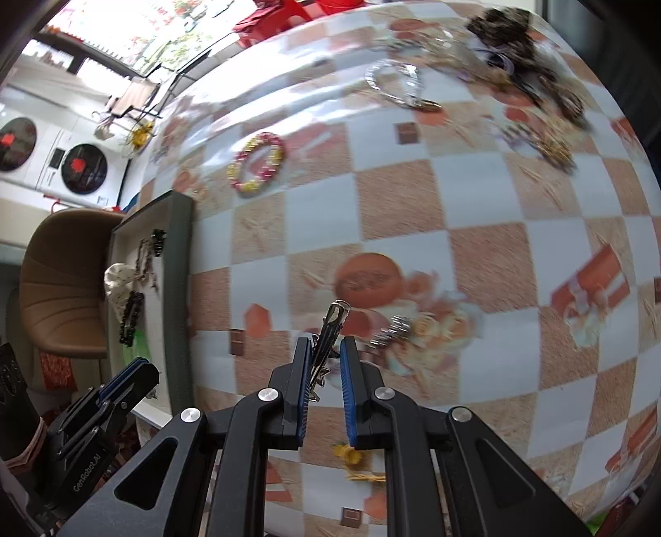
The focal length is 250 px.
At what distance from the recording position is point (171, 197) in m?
0.250

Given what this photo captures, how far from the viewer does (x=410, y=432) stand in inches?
2.21

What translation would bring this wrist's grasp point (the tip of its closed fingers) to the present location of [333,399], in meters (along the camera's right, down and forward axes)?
(0.006, 0.057, 0.057)

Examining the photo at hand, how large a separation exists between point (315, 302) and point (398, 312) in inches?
2.61

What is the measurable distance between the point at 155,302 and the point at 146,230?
4.84 inches

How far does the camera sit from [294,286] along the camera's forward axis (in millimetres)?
211

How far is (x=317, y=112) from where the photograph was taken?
227mm

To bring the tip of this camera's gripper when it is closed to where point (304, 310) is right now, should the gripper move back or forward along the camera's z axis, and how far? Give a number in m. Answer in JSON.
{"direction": "forward", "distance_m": 0.076}

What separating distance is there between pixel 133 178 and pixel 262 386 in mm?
2338

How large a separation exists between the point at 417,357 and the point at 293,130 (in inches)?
9.64

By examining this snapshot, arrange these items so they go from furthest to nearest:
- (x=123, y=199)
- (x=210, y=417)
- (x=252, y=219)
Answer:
1. (x=123, y=199)
2. (x=252, y=219)
3. (x=210, y=417)

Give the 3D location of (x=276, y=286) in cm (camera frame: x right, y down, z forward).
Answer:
(-4.1, 0.4, 21.8)

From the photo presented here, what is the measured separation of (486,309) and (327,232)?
13.8cm

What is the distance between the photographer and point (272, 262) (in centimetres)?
22.3

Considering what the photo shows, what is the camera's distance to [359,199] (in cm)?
19.8

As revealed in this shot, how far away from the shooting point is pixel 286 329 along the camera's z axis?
0.209 meters

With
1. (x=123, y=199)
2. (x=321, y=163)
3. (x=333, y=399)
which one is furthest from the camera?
(x=123, y=199)

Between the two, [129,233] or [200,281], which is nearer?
[200,281]

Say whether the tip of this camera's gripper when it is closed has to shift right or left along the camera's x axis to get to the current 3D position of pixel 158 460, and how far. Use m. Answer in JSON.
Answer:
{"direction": "left", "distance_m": 0.046}

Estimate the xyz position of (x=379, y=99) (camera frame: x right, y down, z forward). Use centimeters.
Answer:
(5.5, -18.1, 20.1)

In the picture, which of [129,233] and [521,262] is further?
[129,233]

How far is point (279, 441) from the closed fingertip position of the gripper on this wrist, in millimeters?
70

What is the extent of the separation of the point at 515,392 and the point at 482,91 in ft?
0.885

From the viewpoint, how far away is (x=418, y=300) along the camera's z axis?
0.564 feet

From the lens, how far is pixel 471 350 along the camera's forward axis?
152 millimetres

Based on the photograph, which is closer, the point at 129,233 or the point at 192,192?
the point at 192,192

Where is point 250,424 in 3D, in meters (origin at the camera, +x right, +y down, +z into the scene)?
(-0.020, 0.039, 0.060)
